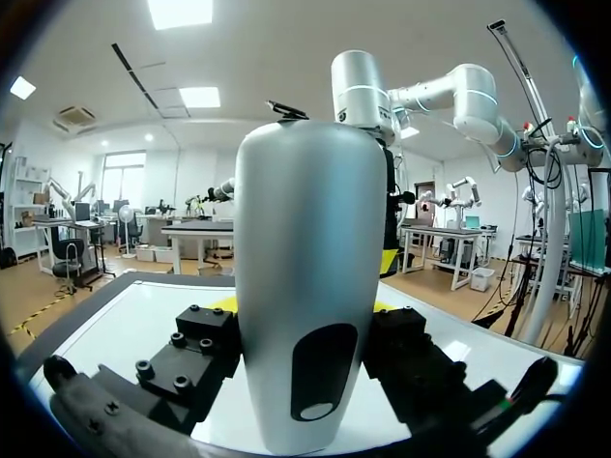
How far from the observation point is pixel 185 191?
428.3 cm

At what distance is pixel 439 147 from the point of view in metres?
3.883

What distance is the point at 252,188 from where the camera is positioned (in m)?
0.064

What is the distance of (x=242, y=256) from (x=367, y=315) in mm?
54

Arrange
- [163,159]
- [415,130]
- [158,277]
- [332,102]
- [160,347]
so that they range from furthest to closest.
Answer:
[163,159] > [415,130] > [332,102] > [158,277] > [160,347]

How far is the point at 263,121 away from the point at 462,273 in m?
4.419

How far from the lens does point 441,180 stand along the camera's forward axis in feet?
15.828

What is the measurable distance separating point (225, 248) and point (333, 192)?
4.500 meters

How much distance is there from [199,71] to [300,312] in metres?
2.841

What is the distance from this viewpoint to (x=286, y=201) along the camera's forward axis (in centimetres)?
6.1

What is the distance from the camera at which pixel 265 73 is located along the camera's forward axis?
1.962 metres

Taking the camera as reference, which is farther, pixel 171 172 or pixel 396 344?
pixel 171 172

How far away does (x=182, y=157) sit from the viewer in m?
4.169

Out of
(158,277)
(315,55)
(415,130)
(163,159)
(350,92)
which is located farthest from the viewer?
(163,159)

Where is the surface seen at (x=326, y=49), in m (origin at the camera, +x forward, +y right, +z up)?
(1.503, 0.223, 1.857)

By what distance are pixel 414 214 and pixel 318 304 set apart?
618.1cm

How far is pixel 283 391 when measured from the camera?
67mm

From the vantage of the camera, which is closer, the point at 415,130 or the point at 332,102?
the point at 332,102

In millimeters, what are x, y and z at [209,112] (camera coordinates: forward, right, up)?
(2839, -1670, 2008)

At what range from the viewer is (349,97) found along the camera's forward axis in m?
0.257

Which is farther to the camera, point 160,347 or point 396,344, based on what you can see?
point 160,347

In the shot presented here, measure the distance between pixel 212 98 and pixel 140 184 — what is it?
10.663ft

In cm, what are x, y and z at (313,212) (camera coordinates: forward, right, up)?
(6.1, 0.2, 0.5)
